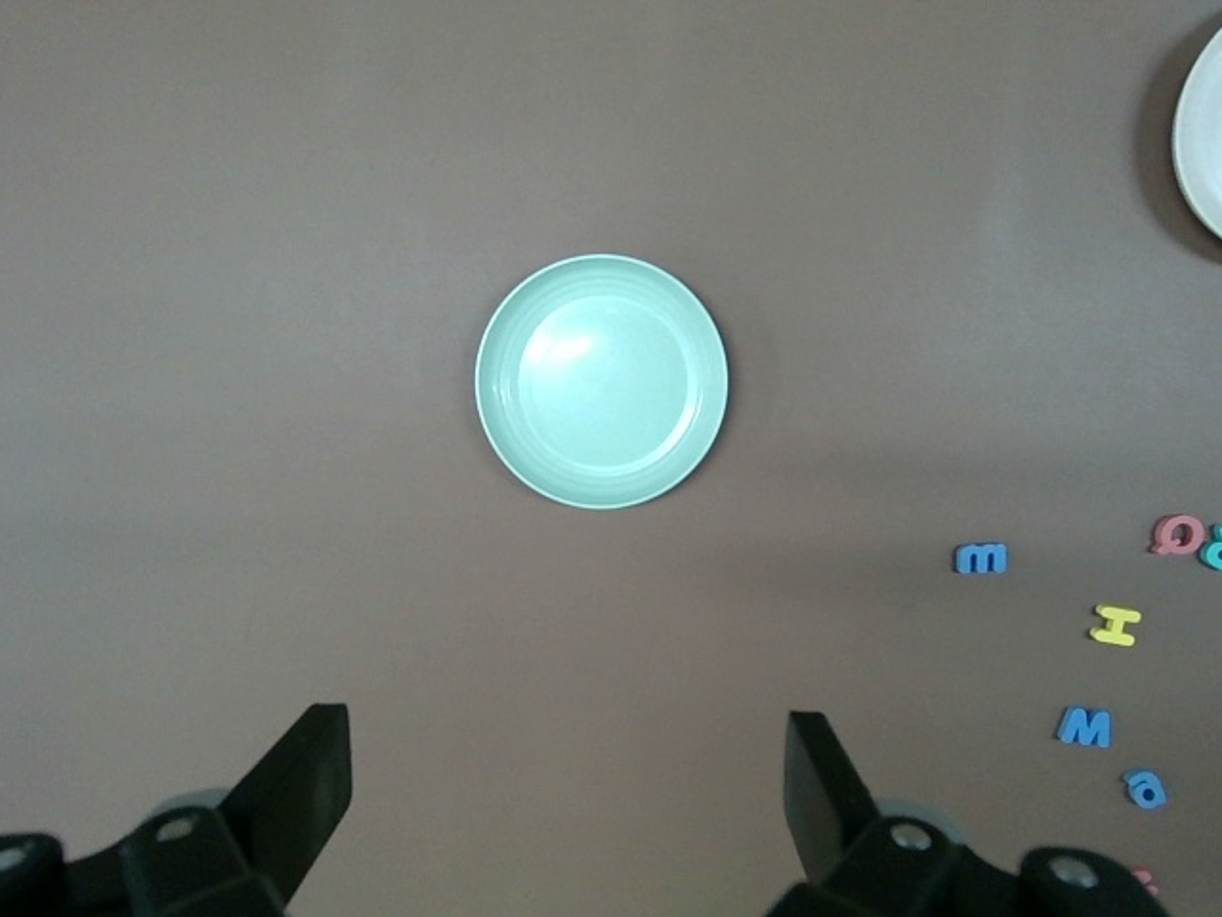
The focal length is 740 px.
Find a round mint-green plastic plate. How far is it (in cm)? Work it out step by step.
Location: (600, 367)
Endpoints: (601, 255), (601, 507)
Apparent size = 507 - 255 = 252 px
Real size: about 19.8 cm
Distance from the camera = focal length * real size / apparent size = 740 * 19.8 / 252 = 58.1 cm
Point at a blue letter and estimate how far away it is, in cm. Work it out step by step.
Location: (1083, 726)
Endpoints: (1060, 725), (1110, 729)
Apparent size = sqrt((1110 - 1060)^2 + (729 - 725)^2) = 50 px
Real size: about 4.1 cm
Distance from the camera = focal length * real size / apparent size = 740 * 4.1 / 50 = 60.7 cm
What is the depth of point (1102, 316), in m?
0.580
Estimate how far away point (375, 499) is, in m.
0.631
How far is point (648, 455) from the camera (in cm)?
60.3
